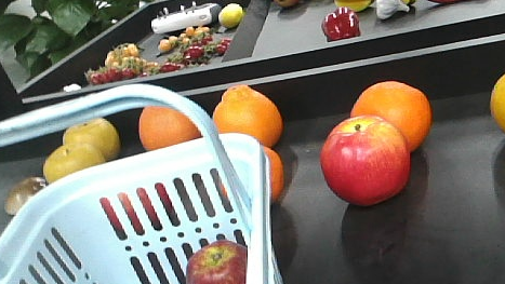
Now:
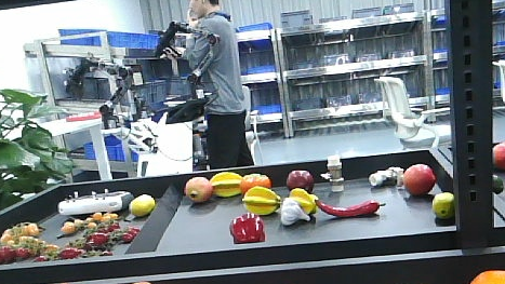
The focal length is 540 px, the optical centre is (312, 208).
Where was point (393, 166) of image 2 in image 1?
out of view
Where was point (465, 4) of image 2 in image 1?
out of view
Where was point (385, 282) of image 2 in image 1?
[499, 64]
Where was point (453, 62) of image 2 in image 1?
out of view
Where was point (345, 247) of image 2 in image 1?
[451, 32]
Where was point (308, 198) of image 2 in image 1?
out of view
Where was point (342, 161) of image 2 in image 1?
out of view
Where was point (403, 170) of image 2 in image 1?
out of view
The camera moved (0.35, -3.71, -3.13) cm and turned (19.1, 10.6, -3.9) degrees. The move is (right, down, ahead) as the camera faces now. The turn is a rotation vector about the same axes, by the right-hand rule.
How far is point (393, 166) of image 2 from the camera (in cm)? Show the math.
Match in image 1: out of view, so can't triangulate
Depth by eye: about 154.0 cm
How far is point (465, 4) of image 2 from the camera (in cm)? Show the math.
Match in image 1: out of view, so can't triangulate
Depth by eye: about 72.3 cm
